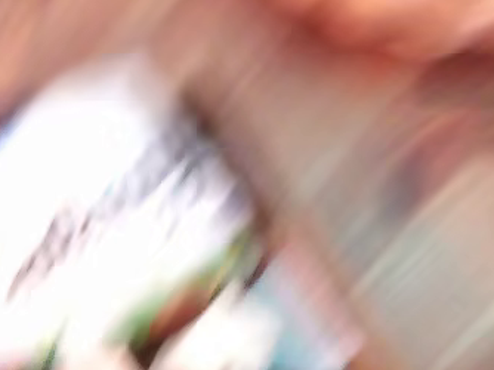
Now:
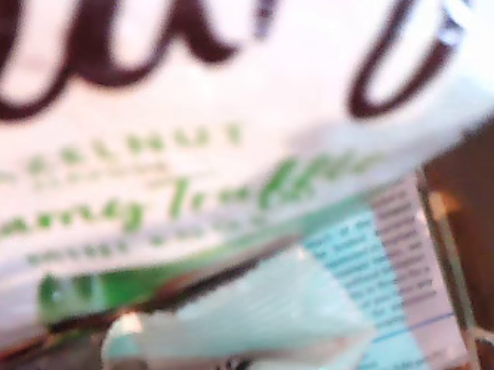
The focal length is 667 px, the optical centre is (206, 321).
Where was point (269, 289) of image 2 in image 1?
[222, 307]
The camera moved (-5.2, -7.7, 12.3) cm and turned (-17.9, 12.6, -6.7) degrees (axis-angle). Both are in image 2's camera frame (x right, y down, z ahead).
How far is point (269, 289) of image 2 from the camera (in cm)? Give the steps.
In image 1: (222, 307)
Lens distortion: small
With the camera's turn undone = (222, 307) rotated by (17.9, -12.6, 6.7) degrees = (84, 80)
Shift in y = 80 - 289 = -209 px
Pixels from centre = 80 - 321 = -241 px
Depth = (focal length × move down - pixels from centre × move ahead) / shift = (667 × (-7.7) - (-241) × 12.3) / (-209) = (-5135.9 - (-2964.3)) / (-209) = -2171.6 / (-209) = 10.4 cm
